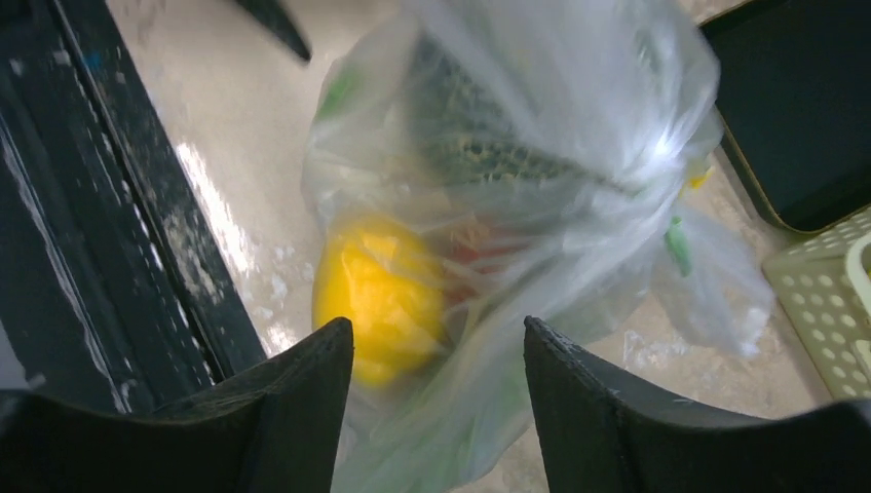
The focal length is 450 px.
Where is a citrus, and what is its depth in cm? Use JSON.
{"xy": [375, 293], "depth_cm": 19.9}
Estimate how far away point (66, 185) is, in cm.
32.2
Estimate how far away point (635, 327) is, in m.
0.34
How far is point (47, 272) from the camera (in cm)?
31.3
